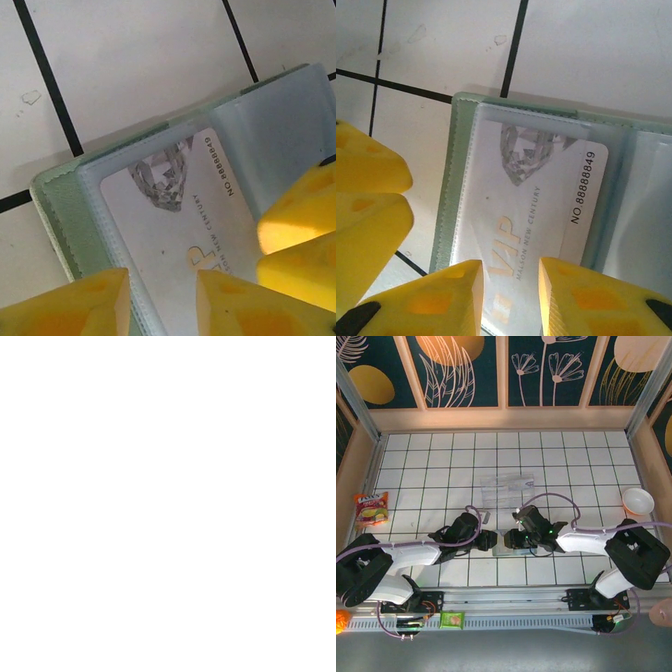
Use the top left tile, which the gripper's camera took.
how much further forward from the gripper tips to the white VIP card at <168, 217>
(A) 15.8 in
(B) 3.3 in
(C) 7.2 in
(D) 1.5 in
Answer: (D) 1.5 in
